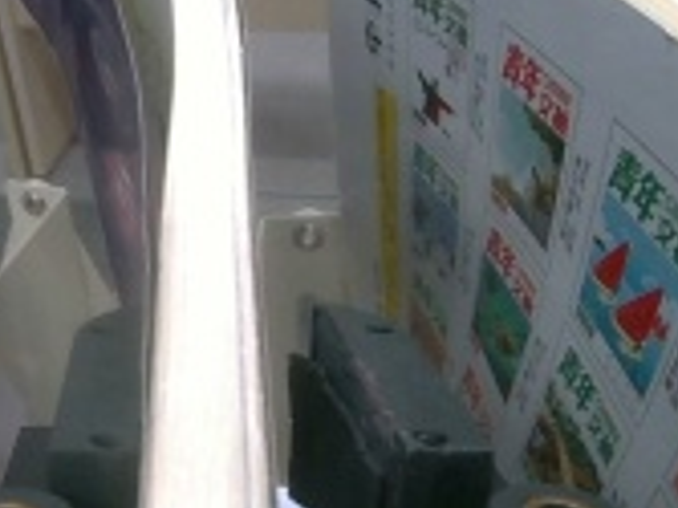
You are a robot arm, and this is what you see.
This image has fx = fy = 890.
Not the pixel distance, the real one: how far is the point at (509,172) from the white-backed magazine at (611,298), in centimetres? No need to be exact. 3 centimetres
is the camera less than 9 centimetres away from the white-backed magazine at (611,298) Nope
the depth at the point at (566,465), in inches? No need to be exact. 6 inches
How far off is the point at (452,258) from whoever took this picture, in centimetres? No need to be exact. 20 centimetres
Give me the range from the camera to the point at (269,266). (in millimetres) 276 millimetres
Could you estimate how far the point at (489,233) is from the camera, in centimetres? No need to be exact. 18 centimetres
